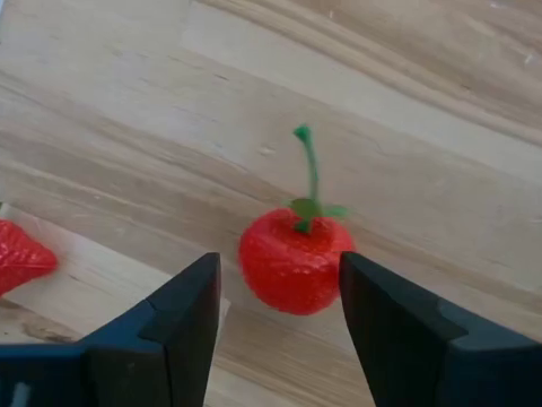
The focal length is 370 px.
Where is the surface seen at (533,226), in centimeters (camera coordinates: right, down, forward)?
(10.0, 0.9, 14.6)

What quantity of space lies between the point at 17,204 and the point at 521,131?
0.685 ft

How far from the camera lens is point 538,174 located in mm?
143

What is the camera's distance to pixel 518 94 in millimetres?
139

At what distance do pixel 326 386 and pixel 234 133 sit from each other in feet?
0.382

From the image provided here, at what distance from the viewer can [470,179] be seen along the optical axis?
14.4 centimetres

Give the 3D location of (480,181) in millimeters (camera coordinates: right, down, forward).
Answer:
(79, -8, 144)

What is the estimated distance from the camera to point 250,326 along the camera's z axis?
16.0 centimetres

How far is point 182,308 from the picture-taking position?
6.9 centimetres

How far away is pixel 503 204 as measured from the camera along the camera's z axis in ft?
0.475

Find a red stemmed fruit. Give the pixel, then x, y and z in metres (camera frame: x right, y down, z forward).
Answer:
(294, 260), at (0.007, 0.019, 0.122)

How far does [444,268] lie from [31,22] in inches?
7.73

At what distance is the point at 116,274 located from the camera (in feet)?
0.522

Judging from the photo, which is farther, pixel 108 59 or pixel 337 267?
pixel 108 59

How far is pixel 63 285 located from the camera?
0.161 metres

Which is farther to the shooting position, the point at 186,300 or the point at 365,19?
the point at 365,19

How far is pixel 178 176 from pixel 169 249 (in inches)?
1.25

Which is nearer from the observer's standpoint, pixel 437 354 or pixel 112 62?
pixel 437 354
